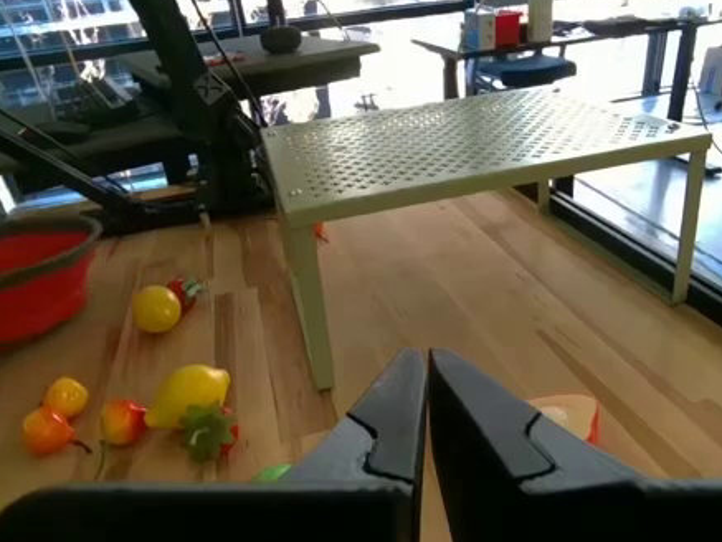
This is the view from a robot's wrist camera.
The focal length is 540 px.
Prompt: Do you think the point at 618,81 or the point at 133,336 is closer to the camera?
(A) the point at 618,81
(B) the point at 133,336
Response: (B) the point at 133,336

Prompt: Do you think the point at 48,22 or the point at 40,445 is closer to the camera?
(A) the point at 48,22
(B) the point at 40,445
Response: (B) the point at 40,445

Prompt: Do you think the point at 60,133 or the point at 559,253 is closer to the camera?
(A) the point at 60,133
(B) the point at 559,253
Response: (B) the point at 559,253

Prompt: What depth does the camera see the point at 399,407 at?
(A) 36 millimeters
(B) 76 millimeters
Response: (B) 76 millimeters

